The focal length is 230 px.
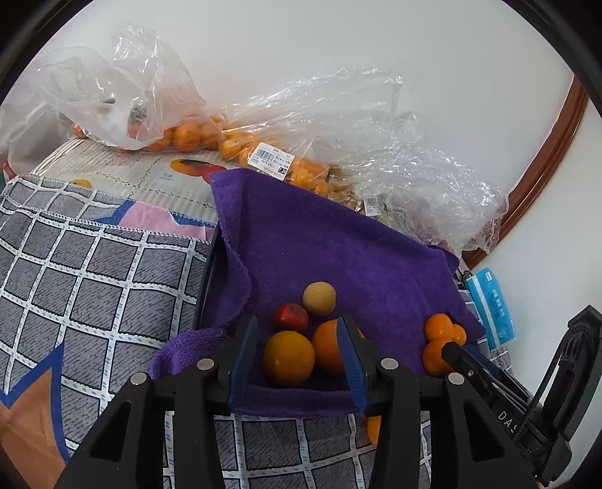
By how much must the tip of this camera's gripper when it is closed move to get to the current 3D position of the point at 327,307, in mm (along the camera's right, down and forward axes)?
(24, 0, 42)

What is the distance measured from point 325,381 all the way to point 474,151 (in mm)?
548

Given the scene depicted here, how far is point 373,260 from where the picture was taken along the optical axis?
0.899 ft

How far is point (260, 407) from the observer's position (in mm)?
98

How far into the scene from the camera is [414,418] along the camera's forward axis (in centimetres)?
4.8

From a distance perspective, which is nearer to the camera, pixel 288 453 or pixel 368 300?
pixel 288 453

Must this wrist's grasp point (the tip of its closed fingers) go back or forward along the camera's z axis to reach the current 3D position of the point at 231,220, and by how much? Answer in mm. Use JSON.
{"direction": "forward", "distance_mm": 37}

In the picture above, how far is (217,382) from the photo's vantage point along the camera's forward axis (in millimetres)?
68

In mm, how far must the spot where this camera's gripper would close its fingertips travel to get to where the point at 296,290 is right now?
63

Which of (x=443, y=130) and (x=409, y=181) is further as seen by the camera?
(x=443, y=130)

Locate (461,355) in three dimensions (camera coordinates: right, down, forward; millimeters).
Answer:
(133, 76, 140)

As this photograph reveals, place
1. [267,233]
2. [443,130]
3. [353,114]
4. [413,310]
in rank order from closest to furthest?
1. [267,233]
2. [413,310]
3. [353,114]
4. [443,130]

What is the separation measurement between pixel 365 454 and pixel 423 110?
494 mm

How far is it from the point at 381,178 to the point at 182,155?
0.900 ft

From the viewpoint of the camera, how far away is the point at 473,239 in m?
0.427

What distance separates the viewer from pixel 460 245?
0.440 meters

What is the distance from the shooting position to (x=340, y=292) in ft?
0.703

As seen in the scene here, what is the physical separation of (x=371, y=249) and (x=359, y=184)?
9.2 centimetres

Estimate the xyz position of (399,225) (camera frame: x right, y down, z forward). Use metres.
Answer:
(0.159, -0.055, 0.330)

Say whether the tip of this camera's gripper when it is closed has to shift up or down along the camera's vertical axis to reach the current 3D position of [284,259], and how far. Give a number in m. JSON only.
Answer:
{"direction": "up", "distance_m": 0.037}

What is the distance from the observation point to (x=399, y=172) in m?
0.296

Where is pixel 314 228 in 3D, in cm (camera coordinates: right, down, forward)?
(2.0, -3.6, 25.3)

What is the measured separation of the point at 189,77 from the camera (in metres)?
0.178

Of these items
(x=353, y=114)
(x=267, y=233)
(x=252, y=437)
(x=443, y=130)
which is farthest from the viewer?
(x=443, y=130)

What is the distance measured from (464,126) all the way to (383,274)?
1.267 ft

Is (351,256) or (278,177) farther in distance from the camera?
(278,177)
